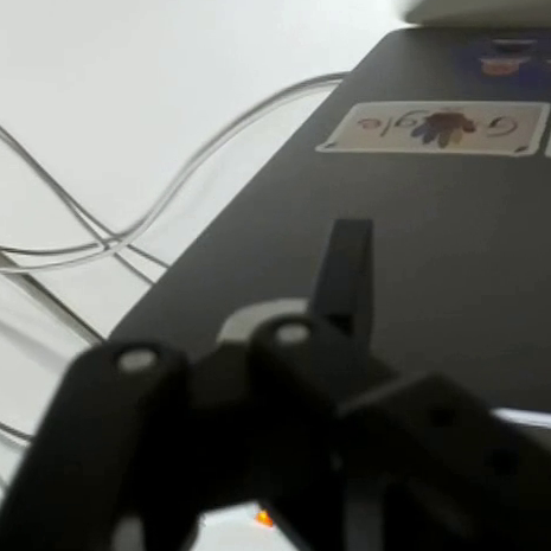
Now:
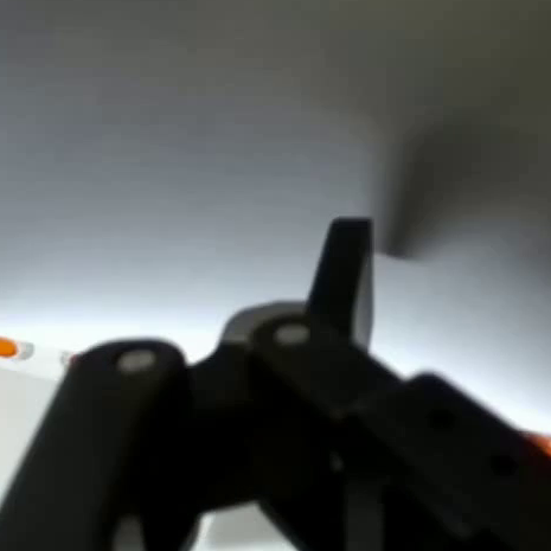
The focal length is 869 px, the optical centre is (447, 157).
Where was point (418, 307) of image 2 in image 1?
out of view
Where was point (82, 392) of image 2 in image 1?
on the gripper
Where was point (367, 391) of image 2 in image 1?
on the gripper
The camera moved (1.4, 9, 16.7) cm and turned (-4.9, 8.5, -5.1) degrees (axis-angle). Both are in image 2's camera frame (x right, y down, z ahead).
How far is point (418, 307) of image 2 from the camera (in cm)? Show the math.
Same point in image 1: out of view, so can't triangulate
Depth by eye: about 16.8 cm
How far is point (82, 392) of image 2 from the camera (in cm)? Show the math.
Same point in image 1: it moves with the camera, so can't triangulate
Depth by eye: about 10.0 cm
